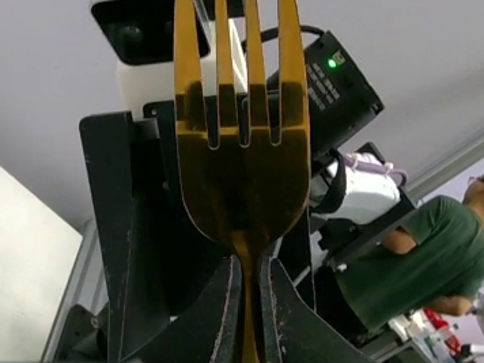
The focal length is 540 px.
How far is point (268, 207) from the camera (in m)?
0.138
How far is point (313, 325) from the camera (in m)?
0.095
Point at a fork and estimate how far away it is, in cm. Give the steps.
Location: (244, 188)
Edges: (178, 165), (308, 162)
Apparent size = √((308 - 178)² + (165 - 162)²) = 130 px
Actual size ≈ 3.3 cm
Depth = focal length × actual size / apparent size = 540 × 3.3 / 130 = 13.7 cm
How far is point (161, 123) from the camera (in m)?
0.228
